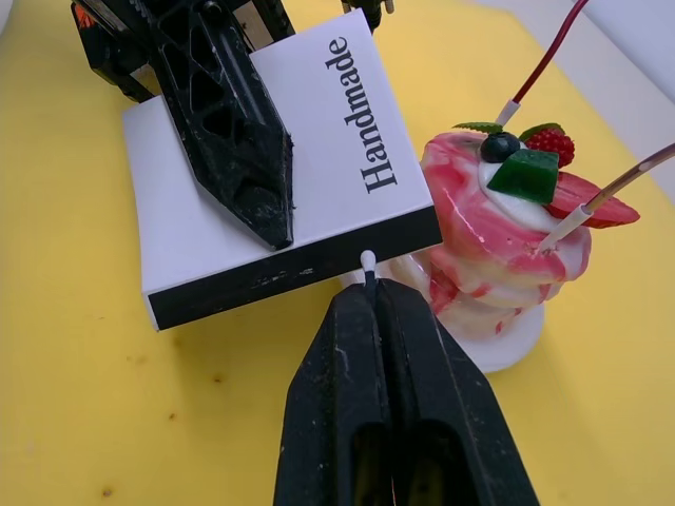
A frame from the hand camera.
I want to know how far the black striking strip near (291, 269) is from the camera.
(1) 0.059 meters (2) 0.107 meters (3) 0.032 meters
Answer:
(2)
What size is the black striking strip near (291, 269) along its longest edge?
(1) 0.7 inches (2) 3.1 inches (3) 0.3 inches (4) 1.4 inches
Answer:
(2)
